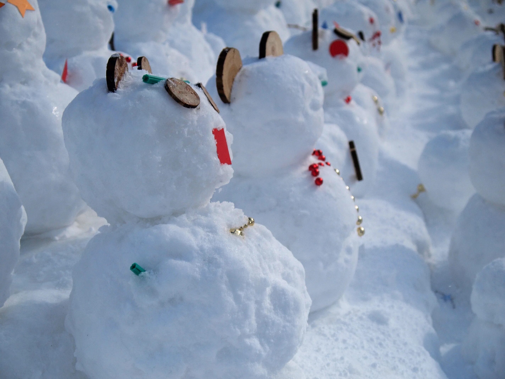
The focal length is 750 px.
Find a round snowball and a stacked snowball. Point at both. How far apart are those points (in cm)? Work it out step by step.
Round snowball: at (143, 150), depth ≈ 48.1 cm
Stacked snowball: at (288, 172), depth ≈ 65.8 cm
Gap in the image plane ≈ 10.2 cm
Depth gap = 65.8 - 48.1 = 17.7 cm
Straight-line distance = sqrt(gap in the image plane^2 + depth gap^2) = sqrt(10.2^2 + 17.7^2) = 20.4 cm
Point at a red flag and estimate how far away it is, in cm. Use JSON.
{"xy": [221, 146], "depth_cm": 50.8}
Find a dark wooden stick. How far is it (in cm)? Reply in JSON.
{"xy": [355, 161], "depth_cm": 87.1}
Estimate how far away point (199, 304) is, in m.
0.483
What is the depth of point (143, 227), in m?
0.503
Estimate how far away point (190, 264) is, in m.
0.484
